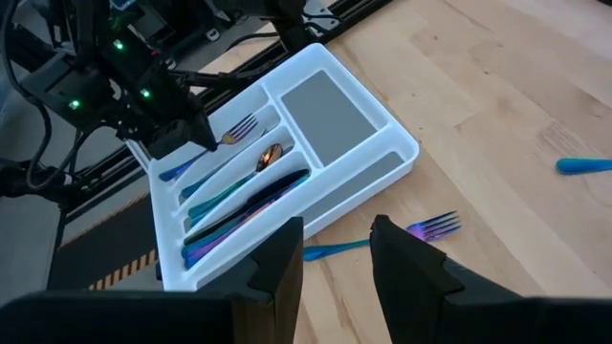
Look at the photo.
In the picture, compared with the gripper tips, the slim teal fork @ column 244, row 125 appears higher.
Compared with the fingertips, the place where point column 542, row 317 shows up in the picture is lower.
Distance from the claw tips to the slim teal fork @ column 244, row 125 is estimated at 45 cm.
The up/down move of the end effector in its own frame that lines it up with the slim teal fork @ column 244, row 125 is 5 cm down.
